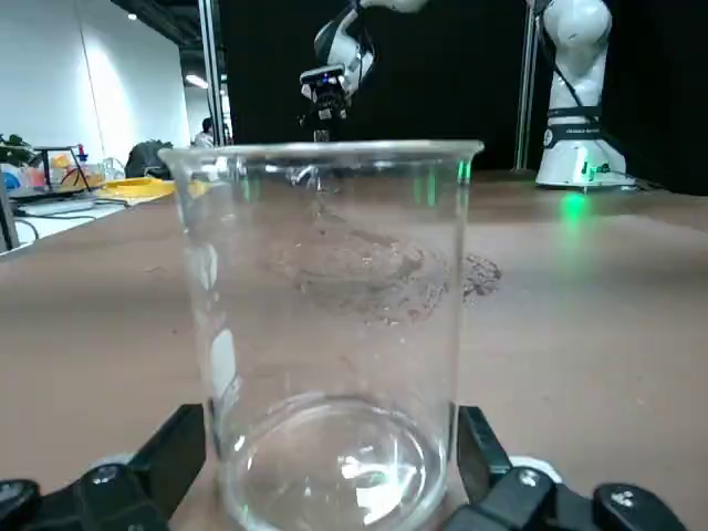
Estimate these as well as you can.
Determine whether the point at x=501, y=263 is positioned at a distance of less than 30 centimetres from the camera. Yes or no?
no
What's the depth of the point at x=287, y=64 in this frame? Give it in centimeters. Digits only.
152.1
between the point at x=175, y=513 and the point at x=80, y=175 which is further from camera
point at x=80, y=175
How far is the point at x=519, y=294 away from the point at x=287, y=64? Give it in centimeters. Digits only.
145.1
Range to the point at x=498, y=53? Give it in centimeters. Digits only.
156.0
